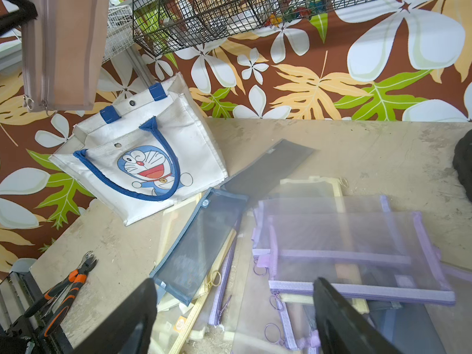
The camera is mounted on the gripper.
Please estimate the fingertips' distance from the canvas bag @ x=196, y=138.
Close to 15.4 in.
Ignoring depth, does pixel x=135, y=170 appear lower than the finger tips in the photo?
No.
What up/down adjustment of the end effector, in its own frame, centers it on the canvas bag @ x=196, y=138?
The up/down move of the end effector in its own frame that lines it up with the canvas bag @ x=196, y=138 is 1.6 in down.
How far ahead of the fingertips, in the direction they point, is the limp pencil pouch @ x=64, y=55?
12.0 in forward.
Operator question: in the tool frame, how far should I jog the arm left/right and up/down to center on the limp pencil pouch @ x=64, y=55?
Shift 10.9 in to the left and 4.2 in up.
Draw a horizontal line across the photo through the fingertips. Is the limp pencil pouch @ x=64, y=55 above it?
Yes.
